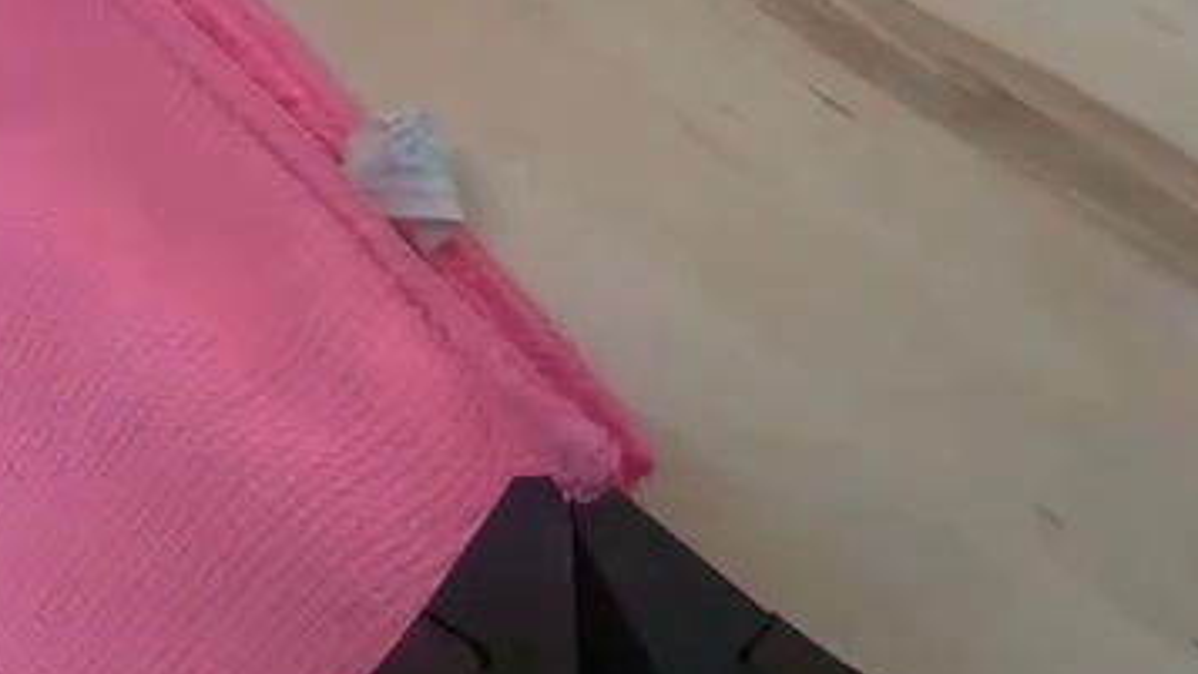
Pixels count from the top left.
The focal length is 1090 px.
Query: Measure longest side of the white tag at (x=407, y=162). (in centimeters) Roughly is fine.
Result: About 2 centimeters.
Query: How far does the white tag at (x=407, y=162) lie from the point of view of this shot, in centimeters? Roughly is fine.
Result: The white tag at (x=407, y=162) sits about 15 centimeters away.
